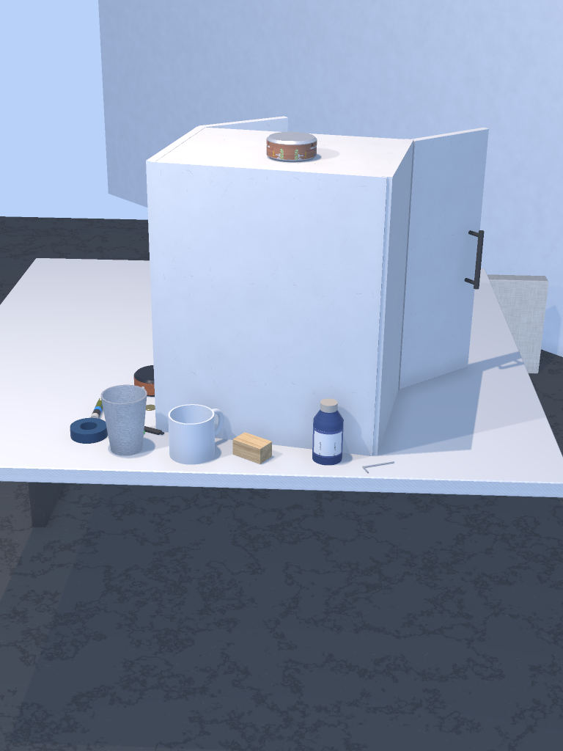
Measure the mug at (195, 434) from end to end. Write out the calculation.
Real size ≈ 8.5 cm
Edge pixels: (168, 434), (217, 434)
Size in pixels = 217 - 168 = 49 px
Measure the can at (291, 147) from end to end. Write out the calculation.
Real size ≈ 8.2 cm
Edge pixels: (267, 147), (316, 147)
Size in pixels = 316 - 267 = 49 px
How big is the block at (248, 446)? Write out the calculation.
Real size ≈ 7.1 cm
Edge pixels: (233, 441), (271, 454)
Size in pixels = √((271 - 233)² + (454 - 441)²) = 40 px
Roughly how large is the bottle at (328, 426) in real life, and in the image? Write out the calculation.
Real size ≈ 11.8 cm
Edge pixels: (327, 465), (329, 398)
Size in pixels = √((329 - 327)² + (465 - 398)²) = 67 px
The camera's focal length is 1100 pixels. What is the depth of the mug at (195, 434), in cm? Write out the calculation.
Distance from the camera = focal length × real size / size in pixels = 1100 × 8.5 / 49 = 190.8 cm
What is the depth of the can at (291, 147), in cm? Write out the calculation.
Distance from the camera = focal length × real size / size in pixels = 1100 × 8.2 / 49 = 184.1 cm
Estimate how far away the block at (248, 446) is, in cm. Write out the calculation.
Distance from the camera = focal length × real size / size in pixels = 1100 × 7.1 / 40 = 195.2 cm
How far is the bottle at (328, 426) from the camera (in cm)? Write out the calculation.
Distance from the camera = focal length × real size / size in pixels = 1100 × 11.8 / 67 = 193.7 cm
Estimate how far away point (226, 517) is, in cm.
348.4
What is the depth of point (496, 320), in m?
2.583
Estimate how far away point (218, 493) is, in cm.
361.7
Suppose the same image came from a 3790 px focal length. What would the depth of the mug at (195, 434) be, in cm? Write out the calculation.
Distance from the camera = focal length × real size / size in pixels = 3790 × 8.5 / 49 = 657.4 cm
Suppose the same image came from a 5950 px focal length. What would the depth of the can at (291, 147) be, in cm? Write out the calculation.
Distance from the camera = focal length × real size / size in pixels = 5950 × 8.2 / 49 = 995.7 cm
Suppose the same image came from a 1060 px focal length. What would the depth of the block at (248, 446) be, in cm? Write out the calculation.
Distance from the camera = focal length × real size / size in pixels = 1060 × 7.1 / 40 = 188.2 cm
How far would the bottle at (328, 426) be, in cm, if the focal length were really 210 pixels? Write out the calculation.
Distance from the camera = focal length × real size / size in pixels = 210 × 11.8 / 67 = 37.0 cm
